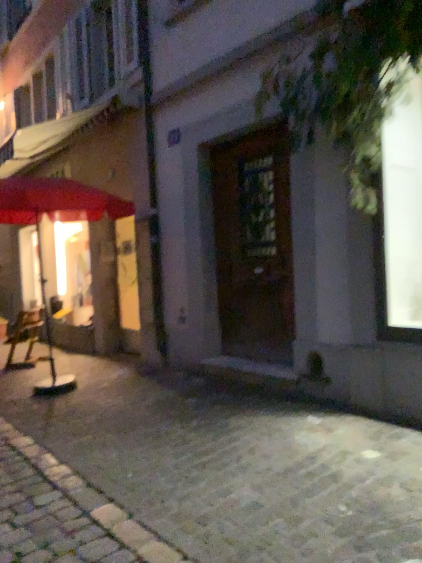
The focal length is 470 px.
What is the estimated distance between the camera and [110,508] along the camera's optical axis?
2449 mm

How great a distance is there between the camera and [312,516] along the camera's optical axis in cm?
222

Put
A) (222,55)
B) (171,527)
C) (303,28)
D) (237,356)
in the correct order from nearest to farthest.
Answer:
(171,527) < (303,28) < (222,55) < (237,356)

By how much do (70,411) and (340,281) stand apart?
249 centimetres

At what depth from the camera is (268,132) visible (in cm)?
441

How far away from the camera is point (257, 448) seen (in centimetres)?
296

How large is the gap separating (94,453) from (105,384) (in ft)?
5.26

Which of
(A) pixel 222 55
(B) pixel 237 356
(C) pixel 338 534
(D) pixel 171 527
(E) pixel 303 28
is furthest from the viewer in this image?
(B) pixel 237 356

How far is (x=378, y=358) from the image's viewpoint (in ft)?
11.2

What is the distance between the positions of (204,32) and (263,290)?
264cm

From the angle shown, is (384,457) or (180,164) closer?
(384,457)

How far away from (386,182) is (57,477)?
313 cm

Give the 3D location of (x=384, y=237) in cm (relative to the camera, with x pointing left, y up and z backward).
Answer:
(-132, 29, -358)

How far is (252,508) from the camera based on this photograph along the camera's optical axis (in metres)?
2.34

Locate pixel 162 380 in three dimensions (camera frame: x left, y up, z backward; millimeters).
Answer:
(470, -1040, -4668)

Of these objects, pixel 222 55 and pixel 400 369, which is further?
pixel 222 55

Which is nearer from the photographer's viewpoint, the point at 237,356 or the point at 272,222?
the point at 272,222

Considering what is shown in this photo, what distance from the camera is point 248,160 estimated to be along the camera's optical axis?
460 centimetres

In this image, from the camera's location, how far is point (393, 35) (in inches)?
114

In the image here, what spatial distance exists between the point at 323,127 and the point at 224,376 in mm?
2436

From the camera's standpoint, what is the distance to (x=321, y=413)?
3.48 m

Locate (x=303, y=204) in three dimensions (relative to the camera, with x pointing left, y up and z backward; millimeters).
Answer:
(-758, 575, -3830)

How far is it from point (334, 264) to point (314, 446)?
1391 millimetres
